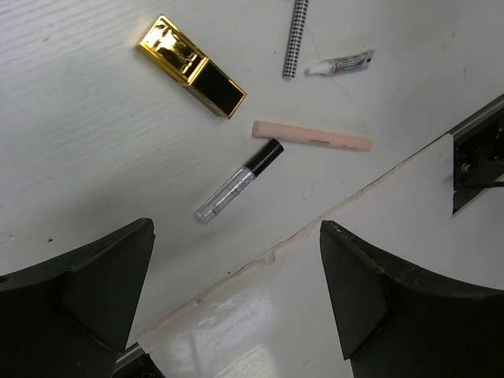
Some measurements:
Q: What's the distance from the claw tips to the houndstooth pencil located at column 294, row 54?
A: 16.4 cm.
